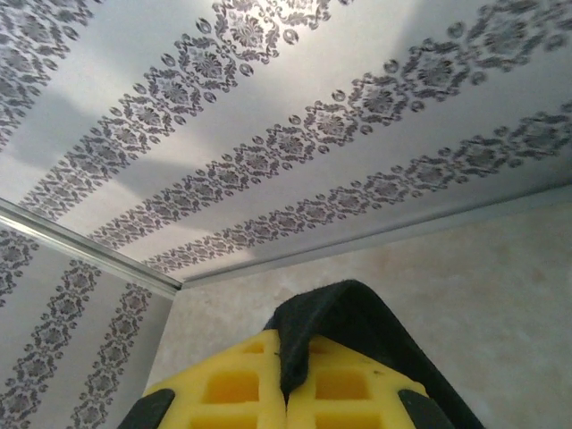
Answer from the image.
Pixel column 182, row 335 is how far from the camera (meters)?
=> approximately 0.751 m
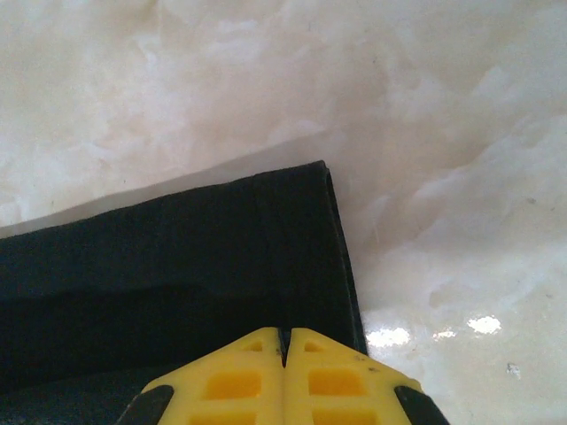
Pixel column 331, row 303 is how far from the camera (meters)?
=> approximately 0.115 m
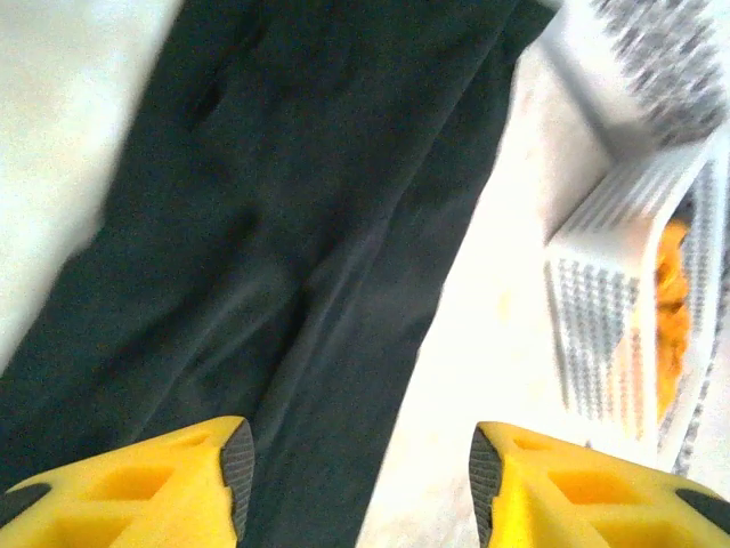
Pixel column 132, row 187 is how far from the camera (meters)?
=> approximately 0.183 m
